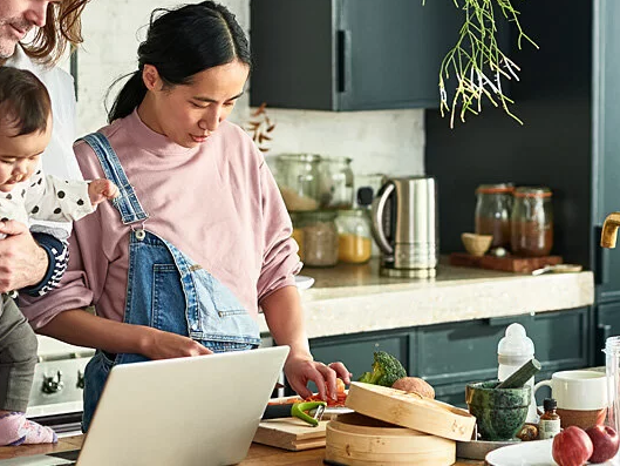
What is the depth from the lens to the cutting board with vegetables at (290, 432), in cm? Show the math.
Edge pixels: (255, 431), (326, 438)
Real size across the view ≈ 10.5 cm
Size in the image = √((326 − 255)² + (438 − 431)²) = 71 px
Focal length ≈ 1600 px
Distance from the camera = focal length × real size / size in the image = 1600 × 10.5 / 71 = 236.6 cm
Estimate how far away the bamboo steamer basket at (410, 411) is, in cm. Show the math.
Edge pixels: (347, 393), (476, 429)
Real size across the view ≈ 18.5 cm
Size in the image = √((476 − 347)² + (429 − 393)²) = 134 px
Distance from the camera = focal length × real size / size in the image = 1600 × 18.5 / 134 = 220.9 cm
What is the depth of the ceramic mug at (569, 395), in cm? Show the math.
Edge pixels: (538, 389), (608, 389)
Real size across the view ≈ 10.3 cm
Size in the image = 608 − 538 = 70 px
Distance from the camera = focal length × real size / size in the image = 1600 × 10.3 / 70 = 235.4 cm
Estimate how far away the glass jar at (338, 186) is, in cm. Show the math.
Edge pixels: (335, 156), (335, 209)
Real size across the view ≈ 16.3 cm
Size in the image = 209 − 156 = 53 px
Distance from the camera = focal length × real size / size in the image = 1600 × 16.3 / 53 = 492.1 cm
